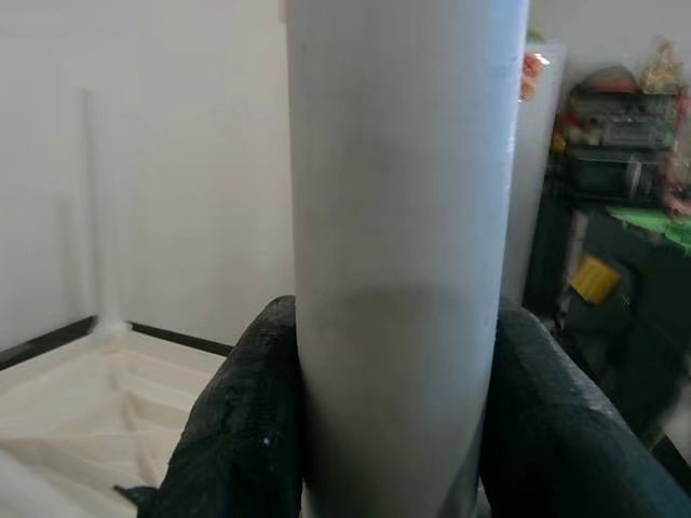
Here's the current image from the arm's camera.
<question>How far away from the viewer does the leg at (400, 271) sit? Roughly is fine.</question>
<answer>Around 58 millimeters.</answer>
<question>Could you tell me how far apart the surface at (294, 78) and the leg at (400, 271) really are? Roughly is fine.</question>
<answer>Around 31 millimeters.</answer>
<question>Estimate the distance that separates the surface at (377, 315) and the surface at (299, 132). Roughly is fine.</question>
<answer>Around 28 millimeters.</answer>
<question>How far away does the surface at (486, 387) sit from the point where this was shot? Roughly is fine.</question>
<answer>Around 66 millimeters.</answer>
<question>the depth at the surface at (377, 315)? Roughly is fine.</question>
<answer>Around 59 millimeters.</answer>
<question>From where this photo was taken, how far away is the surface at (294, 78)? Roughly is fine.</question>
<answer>Around 61 millimeters.</answer>
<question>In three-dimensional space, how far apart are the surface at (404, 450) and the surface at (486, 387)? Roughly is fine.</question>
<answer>Around 15 millimeters.</answer>
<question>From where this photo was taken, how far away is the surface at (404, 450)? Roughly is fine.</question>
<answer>Around 63 millimeters.</answer>
